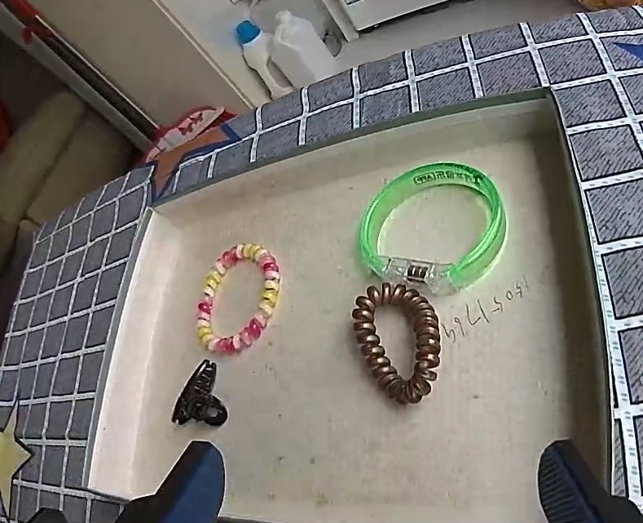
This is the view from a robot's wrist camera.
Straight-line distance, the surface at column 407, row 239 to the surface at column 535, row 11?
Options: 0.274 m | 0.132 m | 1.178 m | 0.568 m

1.178 m

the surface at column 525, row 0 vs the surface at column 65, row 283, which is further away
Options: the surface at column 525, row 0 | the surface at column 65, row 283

the surface at column 525, row 0

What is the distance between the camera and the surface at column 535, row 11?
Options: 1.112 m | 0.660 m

1.112 m

